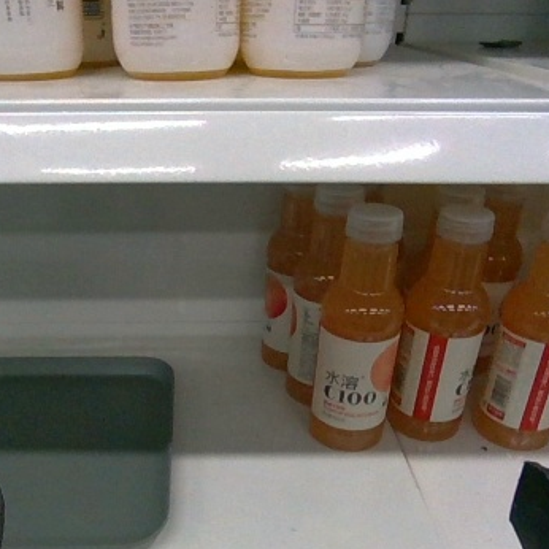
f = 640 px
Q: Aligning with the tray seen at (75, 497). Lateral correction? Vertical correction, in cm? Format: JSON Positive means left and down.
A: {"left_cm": 10.4, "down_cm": 25.6}
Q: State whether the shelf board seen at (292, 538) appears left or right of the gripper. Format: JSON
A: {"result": "right"}
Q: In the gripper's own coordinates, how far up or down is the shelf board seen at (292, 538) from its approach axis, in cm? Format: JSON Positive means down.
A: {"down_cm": 26.2}
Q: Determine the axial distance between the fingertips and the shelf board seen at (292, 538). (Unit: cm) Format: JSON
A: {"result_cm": 23.9}
